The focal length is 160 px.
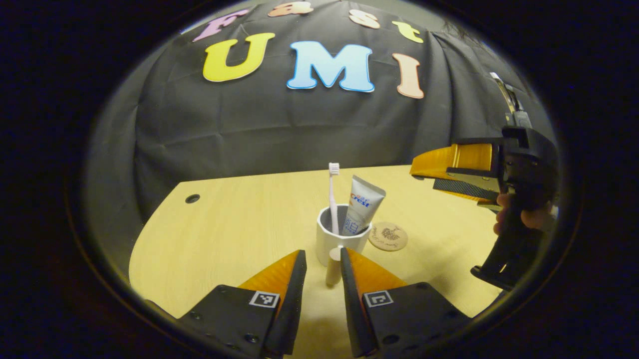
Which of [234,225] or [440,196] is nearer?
[234,225]

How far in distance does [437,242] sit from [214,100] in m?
1.009

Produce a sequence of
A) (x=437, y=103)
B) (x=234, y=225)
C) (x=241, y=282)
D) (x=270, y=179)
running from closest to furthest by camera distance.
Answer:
(x=241, y=282) < (x=234, y=225) < (x=270, y=179) < (x=437, y=103)

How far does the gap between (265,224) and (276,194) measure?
156 millimetres

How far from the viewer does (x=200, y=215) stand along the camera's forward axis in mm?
362

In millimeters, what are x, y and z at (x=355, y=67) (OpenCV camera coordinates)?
(178, -677, 589)

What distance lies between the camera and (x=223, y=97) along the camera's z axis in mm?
525

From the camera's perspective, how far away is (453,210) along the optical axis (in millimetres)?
418

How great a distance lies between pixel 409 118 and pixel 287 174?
2.559 ft

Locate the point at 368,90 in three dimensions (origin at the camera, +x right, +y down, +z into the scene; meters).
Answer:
(0.248, -0.540, 0.659)

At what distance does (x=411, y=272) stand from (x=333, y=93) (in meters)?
0.811

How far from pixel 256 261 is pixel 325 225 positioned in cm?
16.2

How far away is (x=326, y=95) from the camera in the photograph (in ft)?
2.110

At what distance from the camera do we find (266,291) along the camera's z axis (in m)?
0.072

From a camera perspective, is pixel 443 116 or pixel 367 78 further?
pixel 443 116

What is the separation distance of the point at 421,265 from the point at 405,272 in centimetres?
4.8

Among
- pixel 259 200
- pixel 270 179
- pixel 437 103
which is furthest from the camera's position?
pixel 437 103

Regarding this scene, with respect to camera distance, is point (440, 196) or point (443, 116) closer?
point (440, 196)

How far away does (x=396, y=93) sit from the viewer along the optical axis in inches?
27.04

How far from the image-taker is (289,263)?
4.47 inches

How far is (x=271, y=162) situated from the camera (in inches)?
27.78

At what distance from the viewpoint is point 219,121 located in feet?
1.864

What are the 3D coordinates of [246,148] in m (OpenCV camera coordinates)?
(-0.334, -0.183, 0.651)
